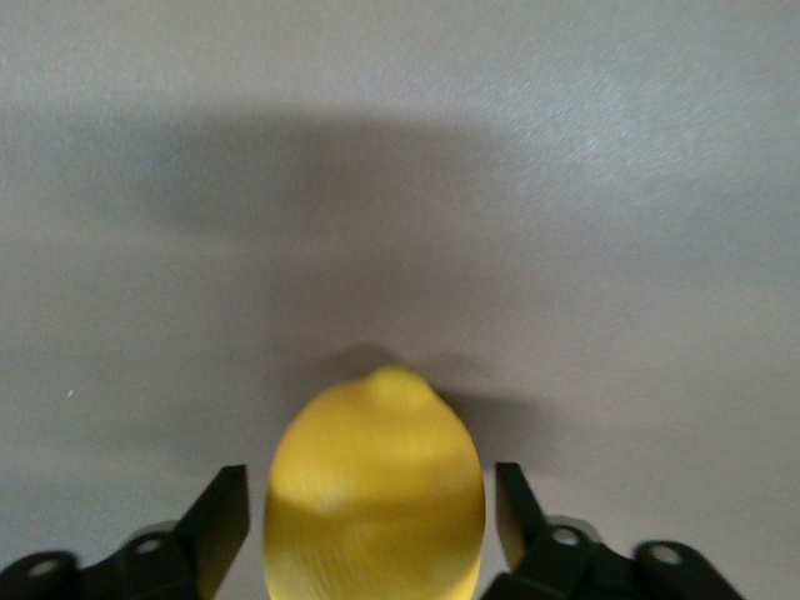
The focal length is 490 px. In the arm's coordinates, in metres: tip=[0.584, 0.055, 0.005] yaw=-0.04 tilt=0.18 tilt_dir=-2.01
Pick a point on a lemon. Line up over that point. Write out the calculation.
Lemon: pixel (376, 494)
Going straight down, the gripper lands at: (375, 455)
Error right in the picture ≈ 0.007 m
Error up in the picture ≈ 0.022 m, after correcting for the viewing angle (in raw pixels, the point is below the landing spot)
Picture right, in the arm's axes = (cos(yaw), sin(yaw)) = (cos(-0.04), sin(-0.04)) = (0.999, -0.040)
Picture up, in the arm's axes = (-sin(yaw), cos(yaw)) = (0.040, 0.999)
Move = error right × picture right + error up × picture up = 0.007 × (0.999, -0.040) + 0.022 × (0.040, 0.999) = (0.008, 0.022) m
Goal = tip + move = (0.584, 0.055) + (0.008, 0.022) = (0.592, 0.077) m
Distance to move = √(0.008² + 0.022²) = 0.023 m
Lined up before moving (within 0.02 m)? 0.023 ≥ 0.02, so no
